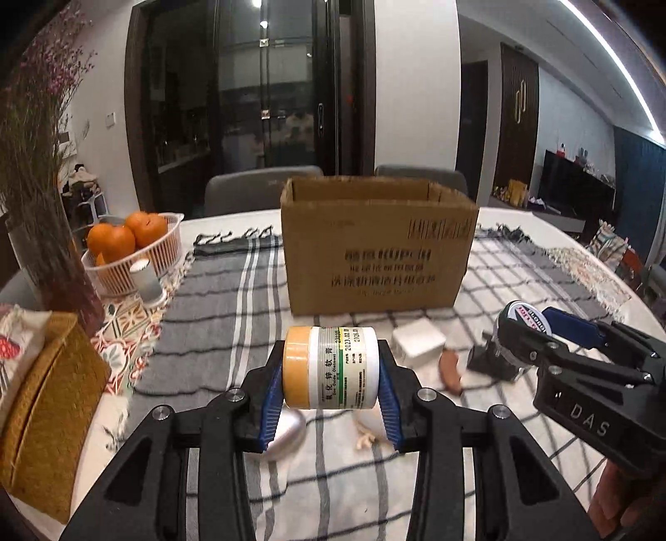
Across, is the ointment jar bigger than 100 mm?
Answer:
No.
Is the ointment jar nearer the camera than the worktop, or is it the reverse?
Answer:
The ointment jar.
